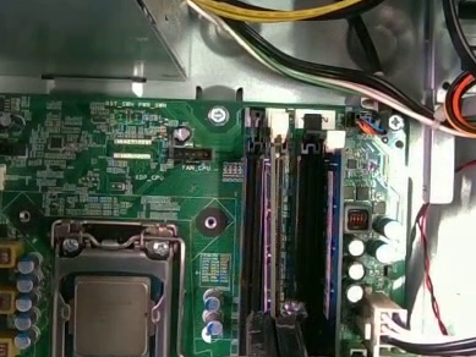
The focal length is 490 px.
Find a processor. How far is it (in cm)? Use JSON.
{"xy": [111, 314], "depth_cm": 19.0}
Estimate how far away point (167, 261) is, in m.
0.194
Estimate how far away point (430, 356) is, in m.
0.162
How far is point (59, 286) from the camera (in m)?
0.190
